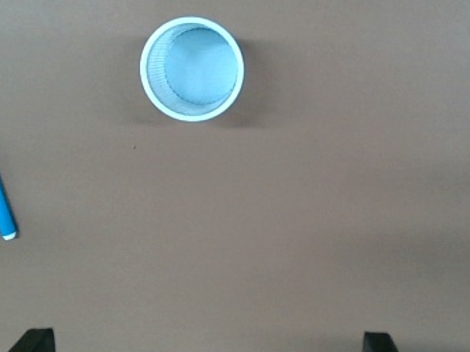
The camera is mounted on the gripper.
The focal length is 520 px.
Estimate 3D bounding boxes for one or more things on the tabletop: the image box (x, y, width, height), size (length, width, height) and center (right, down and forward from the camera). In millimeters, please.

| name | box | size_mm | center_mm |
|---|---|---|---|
| light blue cup | [140, 16, 105, 105] | [92, 88, 79] | [-38, -103, 505] |

